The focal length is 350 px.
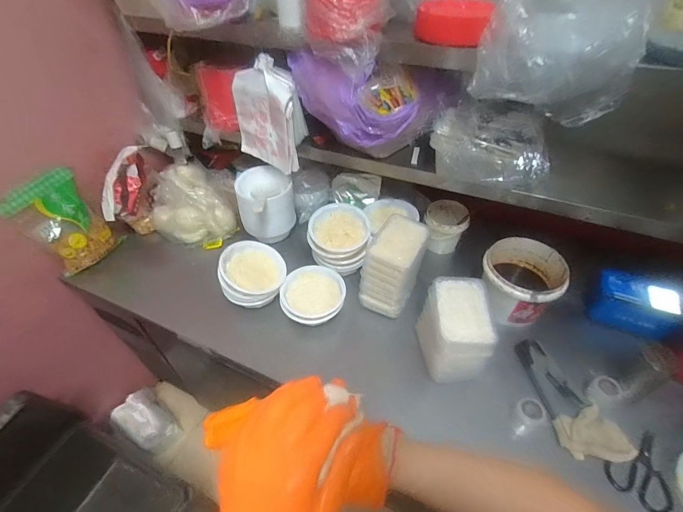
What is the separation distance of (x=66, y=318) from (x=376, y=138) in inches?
48.38

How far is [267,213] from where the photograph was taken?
3.393ft

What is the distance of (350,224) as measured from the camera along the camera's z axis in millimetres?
960

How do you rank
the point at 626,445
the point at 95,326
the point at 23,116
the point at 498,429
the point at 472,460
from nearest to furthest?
1. the point at 472,460
2. the point at 626,445
3. the point at 498,429
4. the point at 23,116
5. the point at 95,326

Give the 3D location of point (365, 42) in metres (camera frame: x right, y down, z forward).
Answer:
(0.048, -0.419, 0.684)

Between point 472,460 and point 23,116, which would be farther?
point 23,116

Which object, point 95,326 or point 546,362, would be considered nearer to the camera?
point 546,362

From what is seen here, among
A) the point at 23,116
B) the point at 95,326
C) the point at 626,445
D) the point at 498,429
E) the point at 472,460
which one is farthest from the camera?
the point at 95,326

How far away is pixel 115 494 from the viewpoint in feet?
4.342

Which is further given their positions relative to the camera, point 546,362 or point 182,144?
point 182,144

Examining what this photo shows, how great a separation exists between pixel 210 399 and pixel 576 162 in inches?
58.86

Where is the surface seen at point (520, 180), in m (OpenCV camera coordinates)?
(0.394, -0.165, 0.763)

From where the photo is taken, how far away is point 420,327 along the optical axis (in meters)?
0.804

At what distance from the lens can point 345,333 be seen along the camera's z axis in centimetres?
95.6

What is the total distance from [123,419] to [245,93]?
1.332m

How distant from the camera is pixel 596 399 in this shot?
75.9 centimetres

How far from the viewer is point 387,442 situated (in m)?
0.298

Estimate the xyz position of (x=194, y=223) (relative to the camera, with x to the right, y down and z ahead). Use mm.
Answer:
(-462, -102, 1095)

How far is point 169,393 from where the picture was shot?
1614 mm

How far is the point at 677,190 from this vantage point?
0.788 metres

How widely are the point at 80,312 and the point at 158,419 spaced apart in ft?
1.674

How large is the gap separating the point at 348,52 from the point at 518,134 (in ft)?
1.413

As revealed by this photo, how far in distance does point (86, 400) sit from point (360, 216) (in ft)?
4.127
